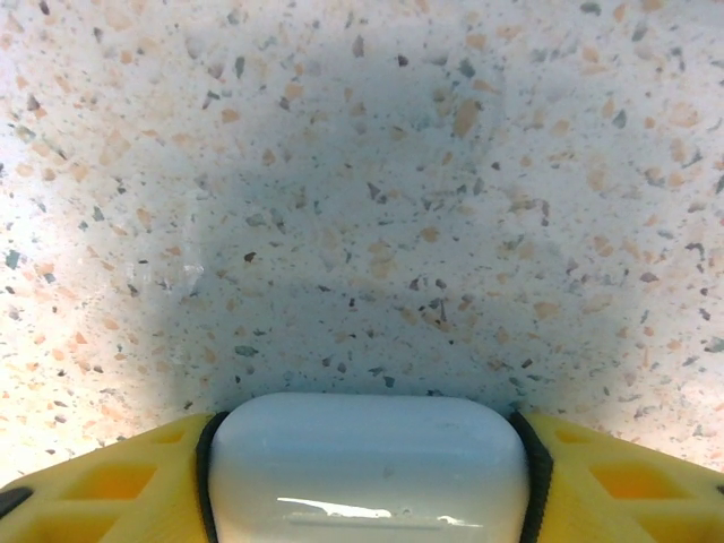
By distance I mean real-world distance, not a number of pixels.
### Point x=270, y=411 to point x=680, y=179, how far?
3 in

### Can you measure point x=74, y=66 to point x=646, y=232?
4 in

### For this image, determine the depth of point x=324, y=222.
3 in

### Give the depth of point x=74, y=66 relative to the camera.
3 in

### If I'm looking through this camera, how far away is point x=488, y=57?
3 in

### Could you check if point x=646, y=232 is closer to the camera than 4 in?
Yes

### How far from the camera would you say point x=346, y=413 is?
3 in

